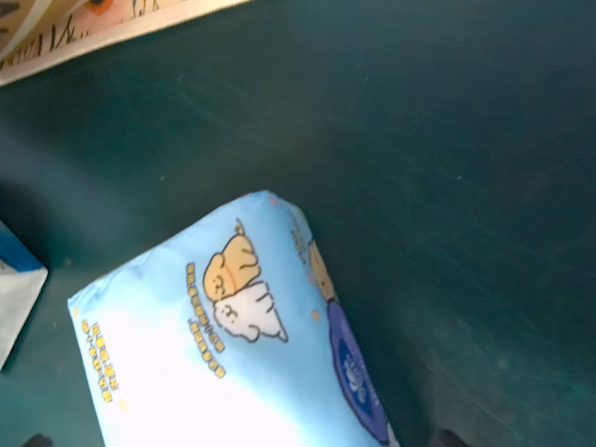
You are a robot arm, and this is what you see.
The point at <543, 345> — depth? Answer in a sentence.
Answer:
The depth of the point at <543, 345> is 15.8 centimeters.
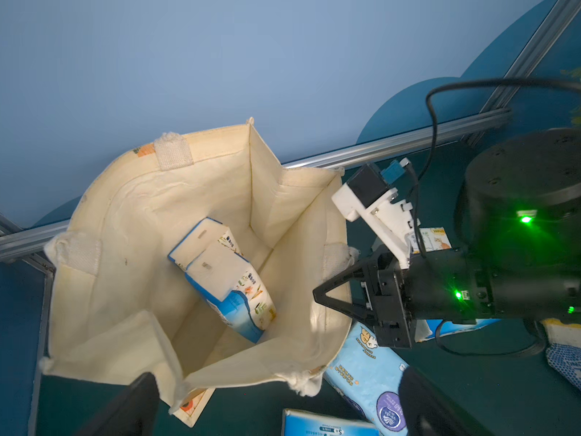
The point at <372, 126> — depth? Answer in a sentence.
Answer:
The depth of the point at <372, 126> is 63.2 centimeters.
